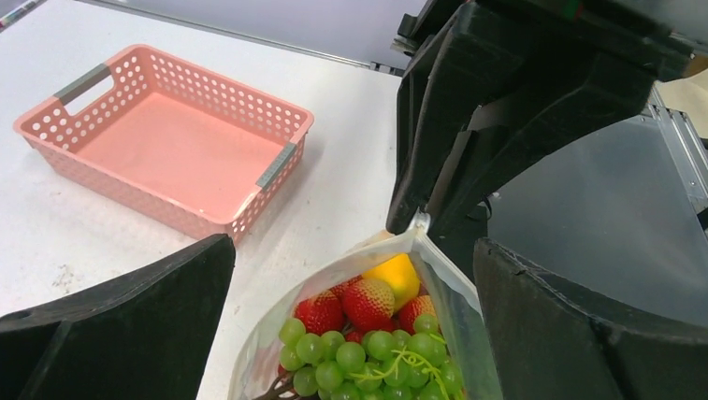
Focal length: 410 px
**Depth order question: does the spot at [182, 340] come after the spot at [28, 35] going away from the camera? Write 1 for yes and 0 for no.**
0

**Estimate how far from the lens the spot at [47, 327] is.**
6.6 cm

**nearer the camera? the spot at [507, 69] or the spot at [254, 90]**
the spot at [507, 69]

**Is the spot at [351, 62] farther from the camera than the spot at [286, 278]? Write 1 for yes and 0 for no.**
1

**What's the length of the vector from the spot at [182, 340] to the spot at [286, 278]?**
38.9 cm

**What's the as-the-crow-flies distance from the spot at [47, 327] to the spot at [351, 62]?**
78.0 cm

